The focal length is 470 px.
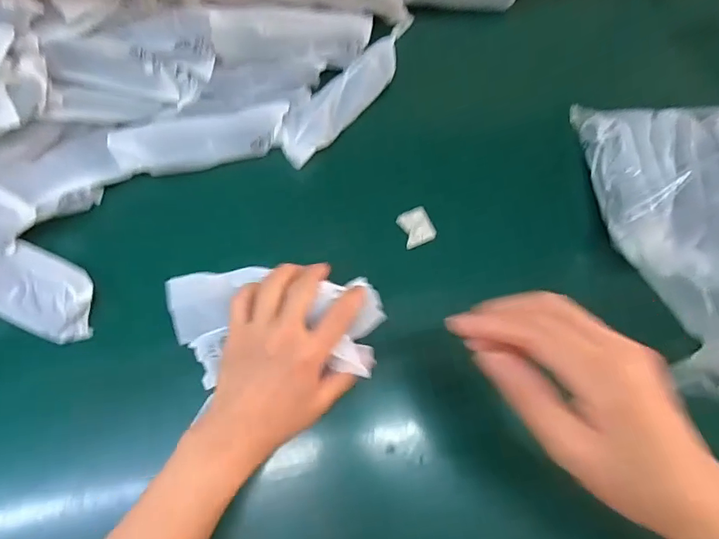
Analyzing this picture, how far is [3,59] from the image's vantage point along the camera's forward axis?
308mm

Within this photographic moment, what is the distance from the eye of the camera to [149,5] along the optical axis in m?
0.360

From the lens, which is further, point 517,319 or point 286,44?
point 286,44

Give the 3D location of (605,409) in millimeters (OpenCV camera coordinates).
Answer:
(110, 63, 216)

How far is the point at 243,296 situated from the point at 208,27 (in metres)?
0.219

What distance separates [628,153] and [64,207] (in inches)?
18.42

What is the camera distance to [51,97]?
349 millimetres

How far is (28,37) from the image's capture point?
0.324 metres

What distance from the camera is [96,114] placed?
0.380m

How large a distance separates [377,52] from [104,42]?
228mm

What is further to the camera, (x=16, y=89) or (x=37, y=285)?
(x=37, y=285)

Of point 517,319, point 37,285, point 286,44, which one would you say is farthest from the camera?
point 286,44

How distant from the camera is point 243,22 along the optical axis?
14.76 inches

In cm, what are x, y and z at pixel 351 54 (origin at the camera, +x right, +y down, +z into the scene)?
(-0.8, -19.5, 42.4)

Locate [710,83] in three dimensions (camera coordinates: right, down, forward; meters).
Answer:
(0.387, -0.206, 0.542)

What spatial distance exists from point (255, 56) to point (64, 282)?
24.2 cm

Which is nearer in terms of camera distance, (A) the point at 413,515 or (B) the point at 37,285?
(B) the point at 37,285

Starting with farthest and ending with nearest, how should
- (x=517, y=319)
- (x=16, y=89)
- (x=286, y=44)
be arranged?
(x=286, y=44), (x=16, y=89), (x=517, y=319)

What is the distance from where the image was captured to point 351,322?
1.158 ft

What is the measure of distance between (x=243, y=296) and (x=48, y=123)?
0.218 meters

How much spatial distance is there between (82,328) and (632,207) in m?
0.446

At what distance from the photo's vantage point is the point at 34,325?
0.346m

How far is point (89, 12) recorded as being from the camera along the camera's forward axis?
13.34 inches
